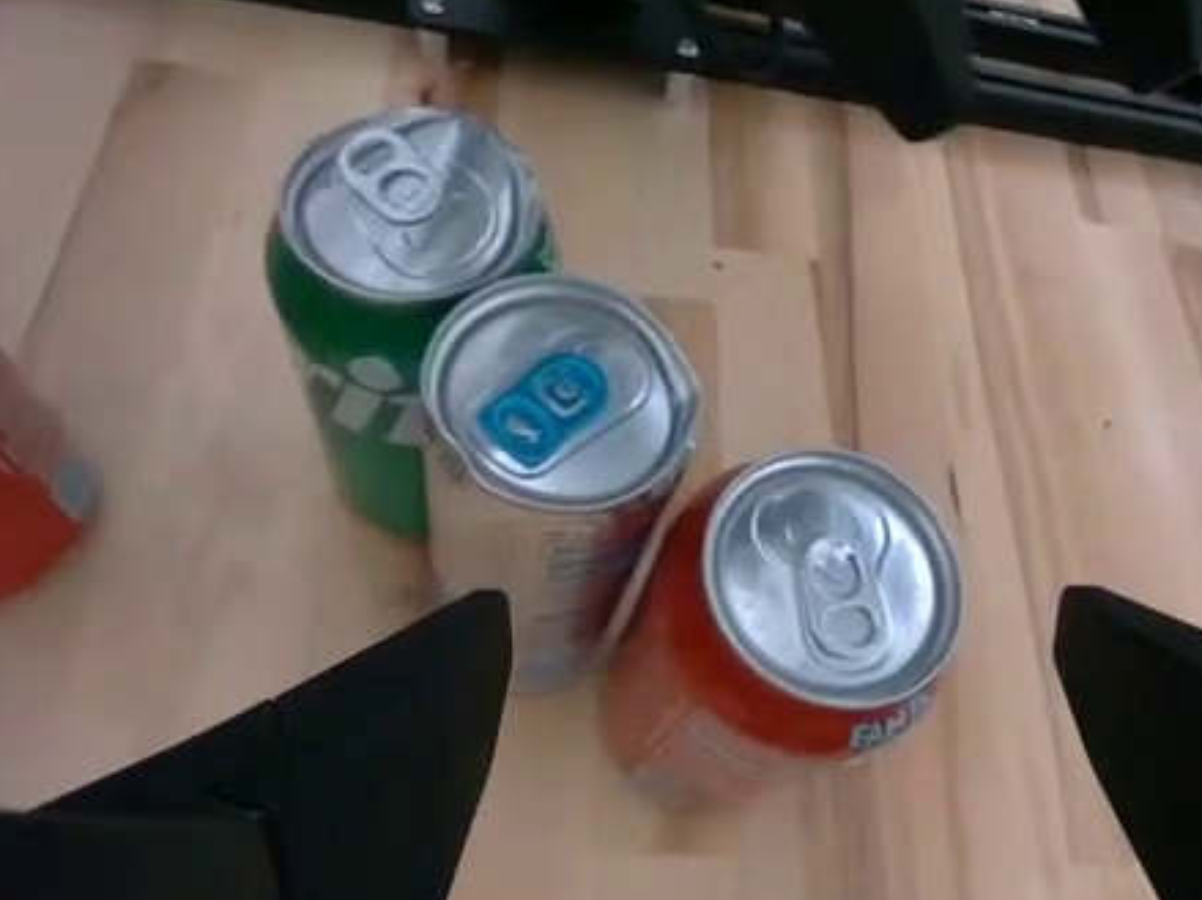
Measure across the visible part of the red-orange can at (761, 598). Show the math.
Actual span ≈ 5.8 cm
Edge pixels: (717, 483), (825, 761)
Apparent span = sqrt((825 - 717)^2 + (761 - 483)^2) = 298 px
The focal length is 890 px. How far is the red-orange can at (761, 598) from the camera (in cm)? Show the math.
Distance = focal length * actual span / apparent span = 890 * 5.8 / 298 = 17.3 cm
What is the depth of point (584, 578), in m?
0.190
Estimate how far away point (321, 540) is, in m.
0.276
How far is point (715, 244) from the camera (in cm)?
36.8
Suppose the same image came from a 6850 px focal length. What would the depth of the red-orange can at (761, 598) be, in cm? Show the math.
Distance = focal length * actual span / apparent span = 6850 * 5.8 / 298 = 133.3 cm
